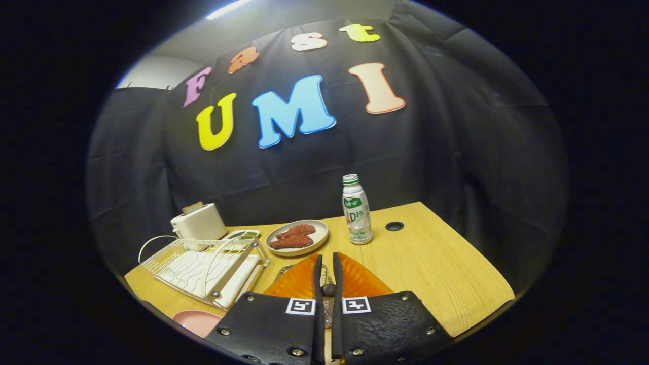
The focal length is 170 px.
foreground pick, the white dish rack vs the wooden table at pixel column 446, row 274	the wooden table
the bottle width	57 mm
Distance (the toaster at pixel column 199, row 221, the white dish rack at pixel column 203, row 266)	221 mm
farther object (the toaster | the bottle)	the toaster
